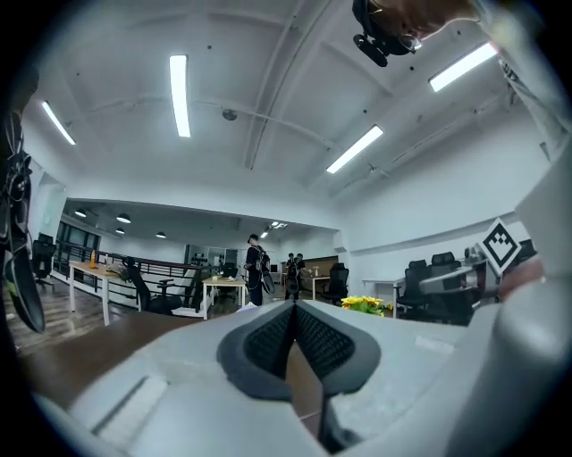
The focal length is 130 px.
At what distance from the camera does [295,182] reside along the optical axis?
3.566 metres

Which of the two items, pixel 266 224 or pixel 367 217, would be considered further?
pixel 266 224

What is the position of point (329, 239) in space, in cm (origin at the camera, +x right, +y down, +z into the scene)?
(131.1, 26.5, 430.4)

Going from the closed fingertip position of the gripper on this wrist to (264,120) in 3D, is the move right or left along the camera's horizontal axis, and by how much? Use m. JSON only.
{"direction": "left", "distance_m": 0.429}

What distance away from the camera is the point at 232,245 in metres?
4.681

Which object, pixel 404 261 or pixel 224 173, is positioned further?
pixel 224 173

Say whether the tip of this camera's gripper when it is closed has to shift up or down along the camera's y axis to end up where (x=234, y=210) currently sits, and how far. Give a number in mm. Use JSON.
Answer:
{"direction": "up", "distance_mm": 527}

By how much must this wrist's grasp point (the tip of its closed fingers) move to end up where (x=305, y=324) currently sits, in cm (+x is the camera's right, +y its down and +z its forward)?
(0.4, 1.6, -2.2)

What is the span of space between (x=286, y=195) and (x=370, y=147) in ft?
7.275

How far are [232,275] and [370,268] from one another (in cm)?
334.2

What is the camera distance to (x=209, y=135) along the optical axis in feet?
7.072

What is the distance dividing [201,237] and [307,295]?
166.10 inches

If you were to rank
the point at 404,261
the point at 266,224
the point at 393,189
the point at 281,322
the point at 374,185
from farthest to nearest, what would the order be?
the point at 266,224 → the point at 374,185 → the point at 393,189 → the point at 404,261 → the point at 281,322

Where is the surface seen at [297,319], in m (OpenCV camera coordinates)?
(0.006, 0.070, 0.096)

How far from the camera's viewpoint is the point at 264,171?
325.8cm

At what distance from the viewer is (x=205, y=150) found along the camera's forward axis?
98.68 inches

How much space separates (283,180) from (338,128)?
6.039 feet

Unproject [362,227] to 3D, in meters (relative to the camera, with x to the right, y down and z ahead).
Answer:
(1.888, -0.117, 3.228)

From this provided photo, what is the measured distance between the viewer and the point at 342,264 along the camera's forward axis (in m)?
3.114

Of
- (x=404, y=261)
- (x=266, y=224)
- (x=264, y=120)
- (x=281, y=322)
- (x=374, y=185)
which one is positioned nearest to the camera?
(x=281, y=322)

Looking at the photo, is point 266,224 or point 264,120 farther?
point 266,224

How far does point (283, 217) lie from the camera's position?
322.4 cm

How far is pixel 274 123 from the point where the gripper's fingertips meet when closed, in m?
2.708

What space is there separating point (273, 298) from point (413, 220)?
14.356ft

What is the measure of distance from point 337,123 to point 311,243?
3911mm

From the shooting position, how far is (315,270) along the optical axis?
4483mm

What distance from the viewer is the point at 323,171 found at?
2.913 meters
